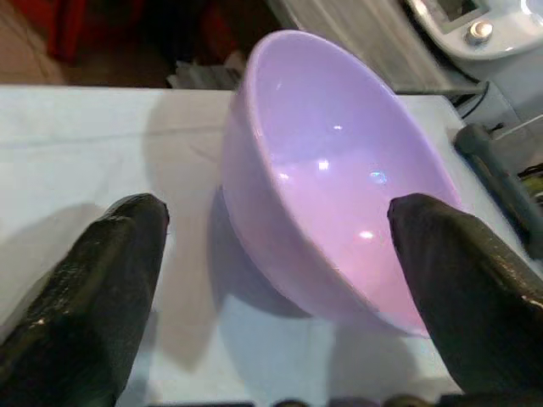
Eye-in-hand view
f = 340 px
(1) Please determine how far apart the point at (188, 159) and the point at (408, 209) are.
Options: 0.10m | 0.05m
Solution: 0.10m
(2) Depth of the point at (433, 60) from the viewer?
Options: 0.50m | 1.06m
Solution: 0.50m
(3) how far the point at (70, 16) from the point at (433, 60)
Options: 0.46m | 0.77m
Solution: 0.77m
